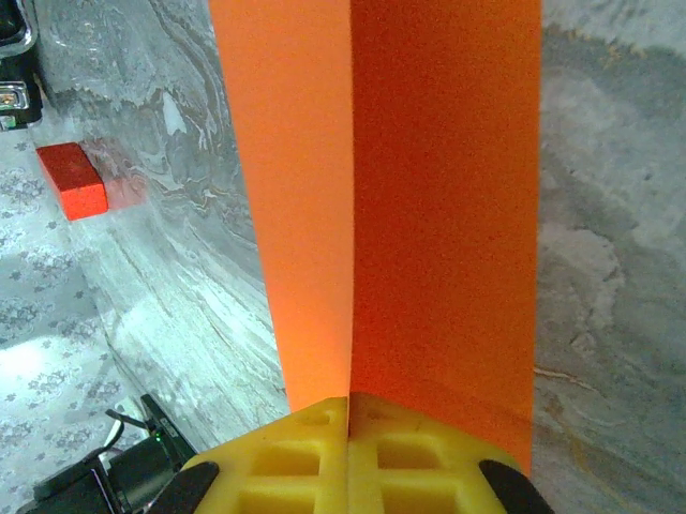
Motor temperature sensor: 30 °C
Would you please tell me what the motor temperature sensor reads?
It reads 30 °C.
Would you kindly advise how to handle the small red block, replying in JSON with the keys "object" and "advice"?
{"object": "red block", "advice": "Line the fingers up with two opposite sides, close them gently, and lift it straight away from the surface."}
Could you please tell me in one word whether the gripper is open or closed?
Closed
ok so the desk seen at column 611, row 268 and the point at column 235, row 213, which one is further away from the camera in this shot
The point at column 235, row 213, by depth.
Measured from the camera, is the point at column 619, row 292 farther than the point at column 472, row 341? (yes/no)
no
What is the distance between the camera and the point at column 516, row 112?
Depth: 6.8 centimetres.
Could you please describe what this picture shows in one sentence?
A yellow gripper is in front of a large orange object on a grey marbled surface, with a small red block and some black equipment off to the left.
